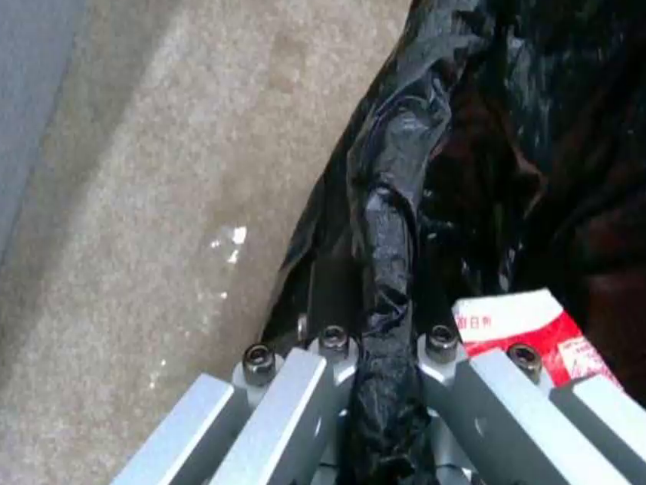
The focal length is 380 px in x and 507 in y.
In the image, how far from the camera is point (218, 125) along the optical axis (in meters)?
0.435

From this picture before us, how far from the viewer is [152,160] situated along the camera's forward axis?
403 mm

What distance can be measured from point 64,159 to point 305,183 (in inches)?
9.68

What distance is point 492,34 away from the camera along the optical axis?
0.156 metres

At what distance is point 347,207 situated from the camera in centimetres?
12.0

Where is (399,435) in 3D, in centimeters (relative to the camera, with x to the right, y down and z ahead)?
(1.8, 3.3, 8.6)

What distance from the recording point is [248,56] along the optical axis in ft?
1.559

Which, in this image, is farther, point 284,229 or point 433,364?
point 284,229

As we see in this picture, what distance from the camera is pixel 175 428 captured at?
0.241 ft

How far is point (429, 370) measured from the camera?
3.41 inches

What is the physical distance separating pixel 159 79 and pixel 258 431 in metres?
0.436

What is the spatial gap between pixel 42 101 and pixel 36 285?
0.428 feet

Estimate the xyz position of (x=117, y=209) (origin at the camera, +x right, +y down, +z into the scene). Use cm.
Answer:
(-20.4, -2.4, 37.9)

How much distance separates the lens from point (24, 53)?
0.317 m

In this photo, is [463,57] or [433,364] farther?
[463,57]

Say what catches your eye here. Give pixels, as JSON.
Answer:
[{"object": "packet", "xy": [531, 331]}]

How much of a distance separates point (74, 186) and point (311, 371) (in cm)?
38.6

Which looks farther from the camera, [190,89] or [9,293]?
[190,89]
